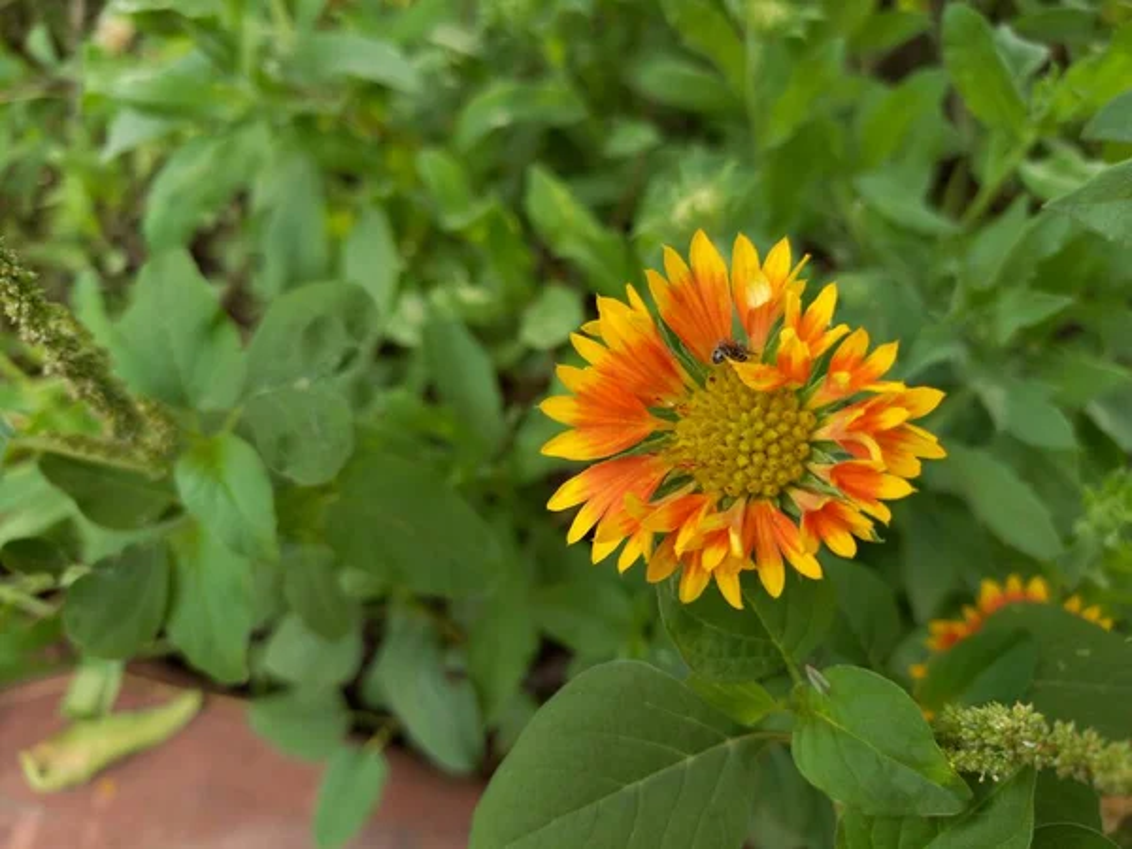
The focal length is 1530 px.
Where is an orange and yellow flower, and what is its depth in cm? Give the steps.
Position in the image: (734, 425)
Edge pixels: (542, 406), (942, 448)
Size in pixels = √((942 − 542)² + (448 − 406)²) = 402 px
Physical size ≈ 5.8 cm
Depth = focal length × physical size ÷ size in pixels = 1530 × 5.8 ÷ 402 = 22.1 cm
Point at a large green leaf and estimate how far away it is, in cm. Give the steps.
Position in the image: (872, 748)
Edge pixels: (799, 689), (957, 812)
Size in pixels = √((957 − 799)² + (812 − 689)²) = 200 px
Physical size ≈ 2.8 cm
Depth = focal length × physical size ÷ size in pixels = 1530 × 2.8 ÷ 200 = 21.4 cm
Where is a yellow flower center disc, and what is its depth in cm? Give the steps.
Position in the image: (742, 438)
Edge pixels: (676, 425), (808, 449)
Size in pixels = √((808 − 676)² + (449 − 425)²) = 134 px
Physical size ≈ 2.0 cm
Depth = focal length × physical size ÷ size in pixels = 1530 × 2.0 ÷ 134 = 22.8 cm
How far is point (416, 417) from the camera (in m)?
0.33
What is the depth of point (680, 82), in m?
0.34
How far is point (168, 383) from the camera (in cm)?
27.7
